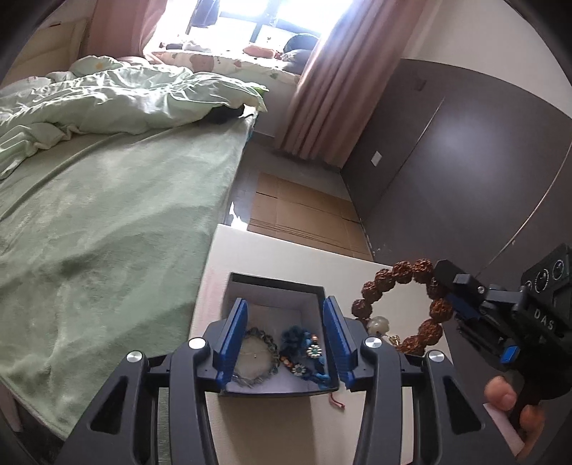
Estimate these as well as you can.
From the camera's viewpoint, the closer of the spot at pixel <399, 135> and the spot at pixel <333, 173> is the spot at pixel <399, 135>.
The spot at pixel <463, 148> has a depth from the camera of 64 cm.
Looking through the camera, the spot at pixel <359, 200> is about 142 cm away.
